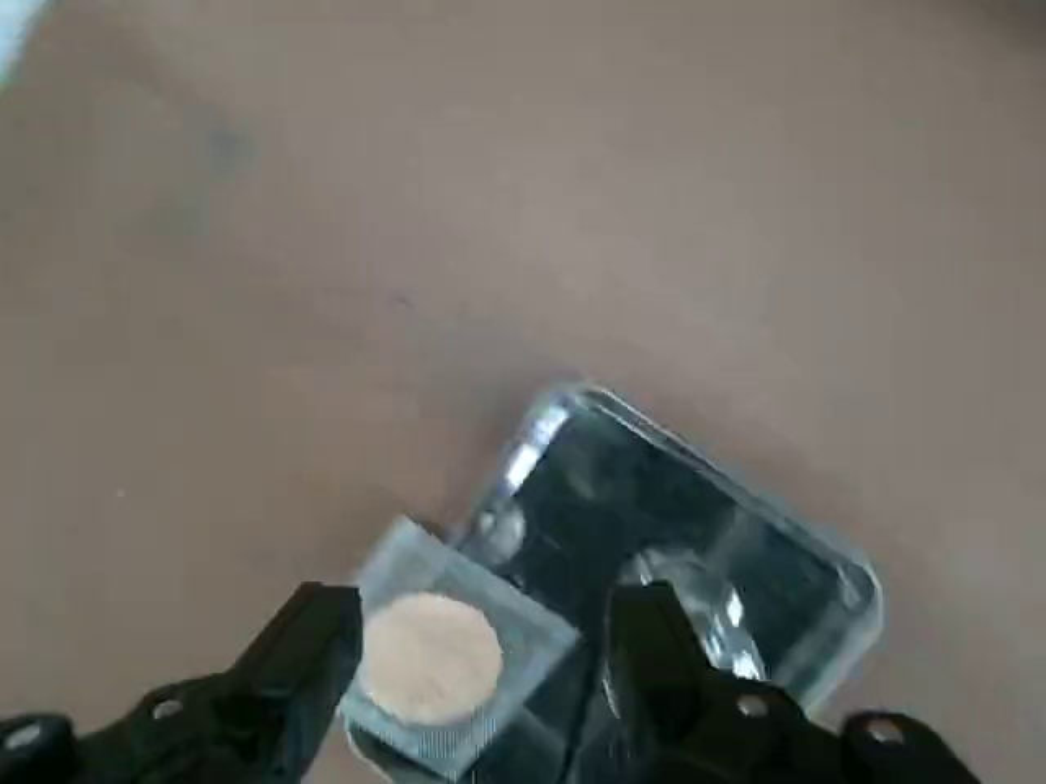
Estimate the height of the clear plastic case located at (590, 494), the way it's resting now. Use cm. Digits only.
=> 1.8
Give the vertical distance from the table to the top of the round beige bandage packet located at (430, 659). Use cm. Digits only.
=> 2.6
